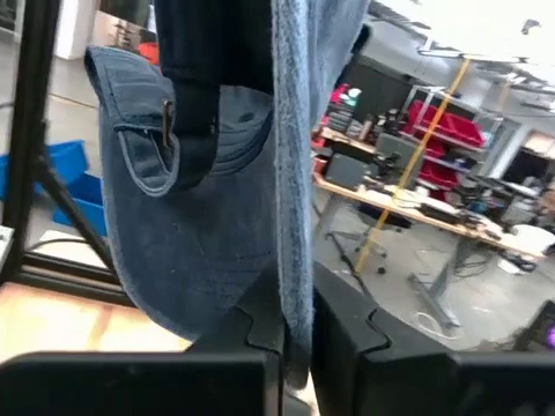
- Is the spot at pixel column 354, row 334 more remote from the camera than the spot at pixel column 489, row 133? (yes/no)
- no
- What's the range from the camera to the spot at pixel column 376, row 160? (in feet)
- approx. 10.4 feet
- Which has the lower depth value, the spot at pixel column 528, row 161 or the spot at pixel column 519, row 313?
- the spot at pixel column 519, row 313
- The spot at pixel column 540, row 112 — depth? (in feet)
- approx. 16.7 feet
